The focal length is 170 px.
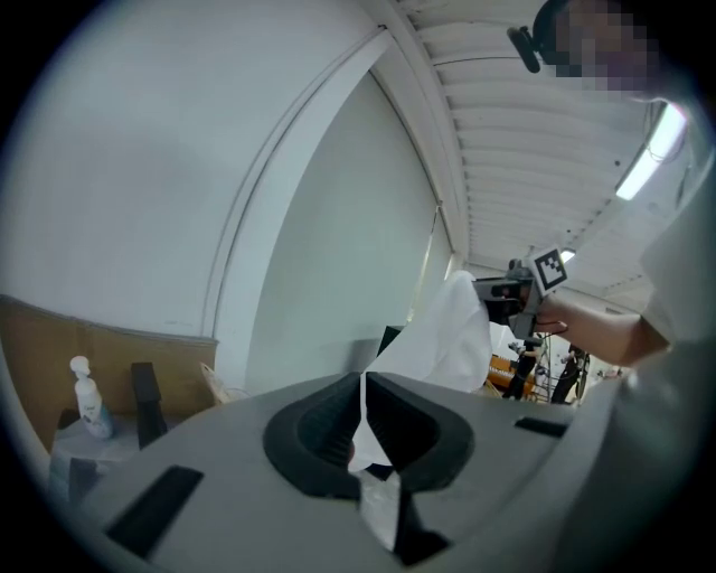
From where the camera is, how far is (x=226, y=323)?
353 mm

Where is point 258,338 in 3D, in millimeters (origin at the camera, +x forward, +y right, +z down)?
(645, -434, 218)

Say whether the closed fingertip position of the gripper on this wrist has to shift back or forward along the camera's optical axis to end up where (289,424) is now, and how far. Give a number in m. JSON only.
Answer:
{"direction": "back", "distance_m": 0.061}

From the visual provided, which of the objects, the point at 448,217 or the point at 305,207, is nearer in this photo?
the point at 305,207

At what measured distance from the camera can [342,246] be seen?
89.9 centimetres

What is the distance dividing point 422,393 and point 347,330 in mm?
1079

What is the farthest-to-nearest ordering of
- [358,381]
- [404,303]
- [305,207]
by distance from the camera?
[404,303]
[305,207]
[358,381]

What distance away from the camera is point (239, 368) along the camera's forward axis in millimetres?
393

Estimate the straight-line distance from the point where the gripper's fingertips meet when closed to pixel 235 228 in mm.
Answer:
428

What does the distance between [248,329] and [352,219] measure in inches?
29.67

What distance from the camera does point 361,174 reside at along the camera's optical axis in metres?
0.863

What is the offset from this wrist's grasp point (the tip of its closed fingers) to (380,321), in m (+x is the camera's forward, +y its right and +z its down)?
(1.364, 0.179, 0.249)

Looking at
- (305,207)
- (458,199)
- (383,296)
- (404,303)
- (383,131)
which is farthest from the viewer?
(458,199)

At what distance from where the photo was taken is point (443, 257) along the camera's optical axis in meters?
2.904

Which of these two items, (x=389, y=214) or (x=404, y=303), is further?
(x=404, y=303)

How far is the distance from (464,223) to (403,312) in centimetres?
217.6

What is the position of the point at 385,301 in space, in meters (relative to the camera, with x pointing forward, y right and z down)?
(1.446, 0.221, 0.119)

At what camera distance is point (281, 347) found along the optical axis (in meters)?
0.742

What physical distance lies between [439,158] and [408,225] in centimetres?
84.4

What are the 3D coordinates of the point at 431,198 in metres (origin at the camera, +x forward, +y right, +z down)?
(1.825, 0.869, -1.092)

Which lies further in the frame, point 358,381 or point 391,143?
point 391,143

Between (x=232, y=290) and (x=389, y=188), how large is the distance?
118.0cm

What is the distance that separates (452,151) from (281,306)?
6.874 ft

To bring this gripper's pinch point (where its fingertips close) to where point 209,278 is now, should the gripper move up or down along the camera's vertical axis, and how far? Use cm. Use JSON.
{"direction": "up", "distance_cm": 7.7}

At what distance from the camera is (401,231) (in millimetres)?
1382

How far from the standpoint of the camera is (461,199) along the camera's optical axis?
2.079m

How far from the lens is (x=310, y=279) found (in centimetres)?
78.5
